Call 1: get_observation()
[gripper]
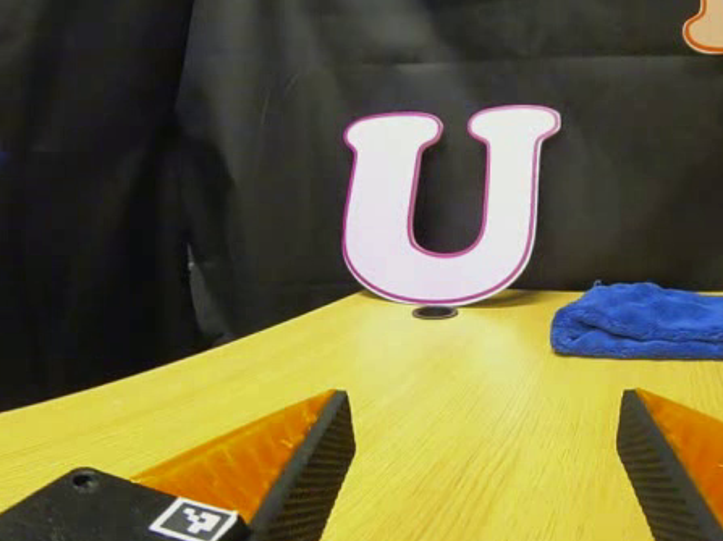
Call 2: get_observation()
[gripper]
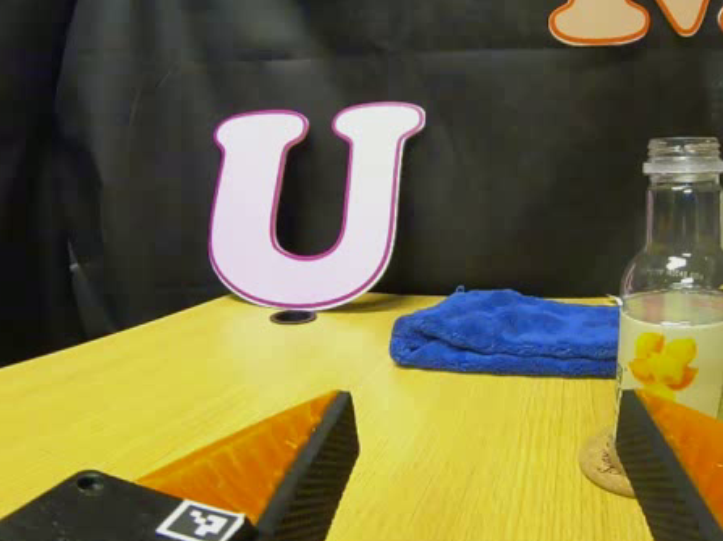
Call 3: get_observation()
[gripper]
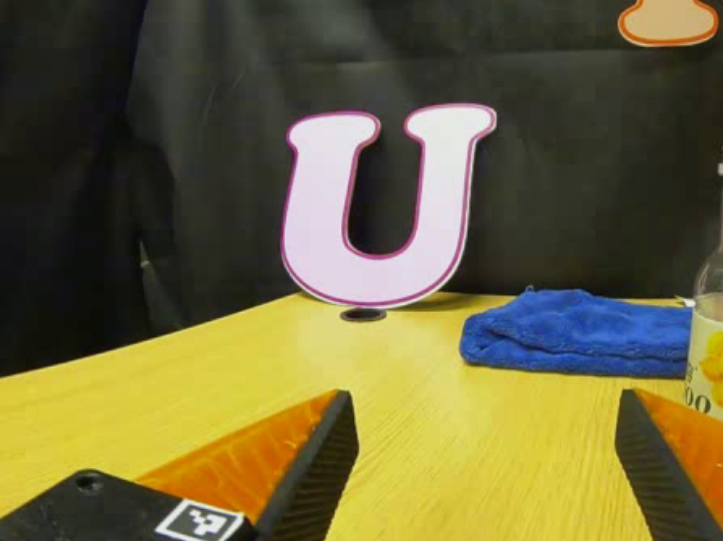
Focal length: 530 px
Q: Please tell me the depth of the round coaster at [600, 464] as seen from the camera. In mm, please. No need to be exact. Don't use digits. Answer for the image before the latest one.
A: two hundred fifty-nine millimetres
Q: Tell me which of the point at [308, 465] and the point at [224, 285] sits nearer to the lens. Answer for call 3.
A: the point at [308, 465]
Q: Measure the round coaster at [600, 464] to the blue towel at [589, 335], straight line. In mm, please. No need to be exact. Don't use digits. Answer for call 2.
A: one hundred seventy-one millimetres
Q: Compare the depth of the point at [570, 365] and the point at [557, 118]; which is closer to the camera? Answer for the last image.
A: the point at [570, 365]
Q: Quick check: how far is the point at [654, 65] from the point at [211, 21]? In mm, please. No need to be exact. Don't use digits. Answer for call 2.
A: six hundred seventy-one millimetres
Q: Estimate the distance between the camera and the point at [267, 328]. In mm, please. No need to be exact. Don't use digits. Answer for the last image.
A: six hundred thirteen millimetres
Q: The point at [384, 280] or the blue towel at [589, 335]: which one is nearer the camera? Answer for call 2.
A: the blue towel at [589, 335]
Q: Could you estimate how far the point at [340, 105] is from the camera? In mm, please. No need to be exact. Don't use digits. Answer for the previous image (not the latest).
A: seven hundred six millimetres
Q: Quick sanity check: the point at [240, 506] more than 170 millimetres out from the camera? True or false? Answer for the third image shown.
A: false
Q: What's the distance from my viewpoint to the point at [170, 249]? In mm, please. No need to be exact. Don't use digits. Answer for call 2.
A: seven hundred fifty millimetres
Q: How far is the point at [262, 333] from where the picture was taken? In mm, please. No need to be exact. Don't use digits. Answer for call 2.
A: five hundred eighty-one millimetres
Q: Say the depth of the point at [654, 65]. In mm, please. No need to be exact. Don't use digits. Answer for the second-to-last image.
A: five hundred nineteen millimetres
